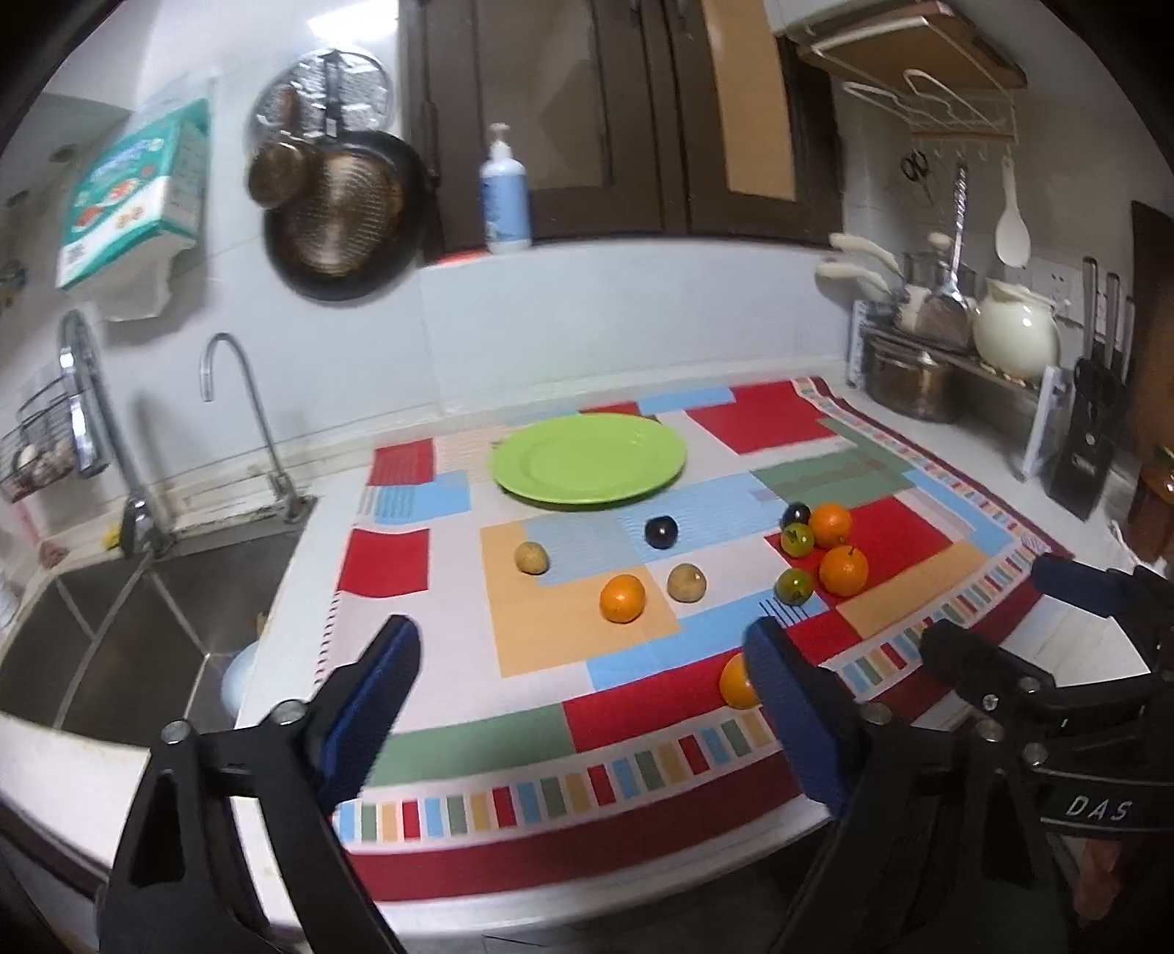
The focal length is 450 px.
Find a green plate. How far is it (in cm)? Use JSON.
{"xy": [585, 459], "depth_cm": 52.0}
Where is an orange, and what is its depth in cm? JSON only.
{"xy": [621, 601], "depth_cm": 29.8}
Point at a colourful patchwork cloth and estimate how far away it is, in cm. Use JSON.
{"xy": [560, 743], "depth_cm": 22.9}
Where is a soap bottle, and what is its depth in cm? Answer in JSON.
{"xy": [503, 177], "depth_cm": 45.7}
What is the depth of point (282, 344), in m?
0.480
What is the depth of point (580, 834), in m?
0.180
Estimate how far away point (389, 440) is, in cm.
57.6
